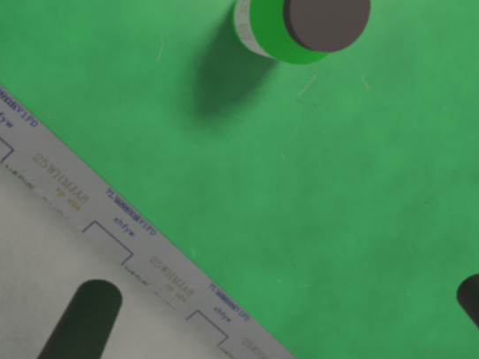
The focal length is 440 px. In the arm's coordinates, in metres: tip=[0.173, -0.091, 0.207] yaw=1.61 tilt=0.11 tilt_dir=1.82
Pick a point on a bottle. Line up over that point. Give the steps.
Bottle: pixel (302, 18)
Going straight down, the gripper lands at: (223, 126)
Offset right in the picture ≈ 0.019 m
Offset up in the picture ≈ 0.066 m
Picture right, in the arm's axes = (cos(yaw), sin(yaw)) = (cos(1.61), sin(1.61)) = (-0.039, 0.999)
Picture up, in the arm's axes = (-sin(yaw), cos(yaw)) = (-0.999, -0.039)
Move = offset right * picture right + offset up * picture up = 0.019 * (-0.039, 0.999) + 0.066 * (-0.999, -0.039) = (-0.067, 0.016) m
New position = tip + move = (0.173, -0.091) + (-0.067, 0.016) = (0.106, -0.075) m
Distance to move = sqrt((-0.067)^2 + 0.016^2) = 0.069 m
Already lined up (within 0.02 m)? 0.069 >= 0.02, so no
